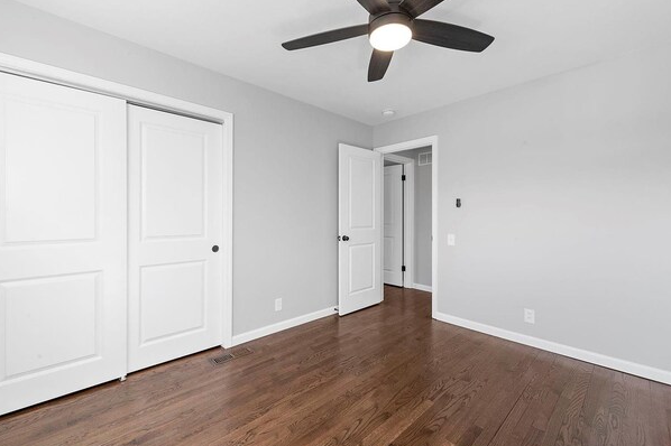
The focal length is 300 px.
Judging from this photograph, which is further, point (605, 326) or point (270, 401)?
point (605, 326)

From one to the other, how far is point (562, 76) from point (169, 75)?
11.2 ft

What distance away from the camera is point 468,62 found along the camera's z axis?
254 centimetres

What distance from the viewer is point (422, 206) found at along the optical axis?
514 centimetres

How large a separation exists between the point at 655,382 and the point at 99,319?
413 centimetres

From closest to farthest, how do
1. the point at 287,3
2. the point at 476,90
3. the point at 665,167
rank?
the point at 287,3 < the point at 665,167 < the point at 476,90

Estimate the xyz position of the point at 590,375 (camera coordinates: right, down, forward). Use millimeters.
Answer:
(1973, 1182, 2424)

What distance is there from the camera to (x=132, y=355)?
232cm

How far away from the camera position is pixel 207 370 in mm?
2412

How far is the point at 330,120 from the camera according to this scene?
370 cm

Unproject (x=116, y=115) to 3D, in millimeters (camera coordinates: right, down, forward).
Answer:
(-1627, -796, 2160)

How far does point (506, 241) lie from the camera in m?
3.11

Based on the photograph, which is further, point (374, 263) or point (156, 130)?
point (374, 263)

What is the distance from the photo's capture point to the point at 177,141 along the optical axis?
2.49 meters

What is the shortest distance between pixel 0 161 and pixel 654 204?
4513mm

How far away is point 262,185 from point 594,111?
9.94 feet

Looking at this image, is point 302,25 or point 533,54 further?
point 533,54

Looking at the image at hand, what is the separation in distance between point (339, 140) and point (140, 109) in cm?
219

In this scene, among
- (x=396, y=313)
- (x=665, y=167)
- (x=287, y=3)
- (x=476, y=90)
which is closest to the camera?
(x=287, y=3)

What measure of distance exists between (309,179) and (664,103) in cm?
304

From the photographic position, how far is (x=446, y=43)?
1774mm

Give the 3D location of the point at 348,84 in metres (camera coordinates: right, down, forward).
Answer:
(0.12, -1.37, 2.94)

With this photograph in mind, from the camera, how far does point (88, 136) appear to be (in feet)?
6.74
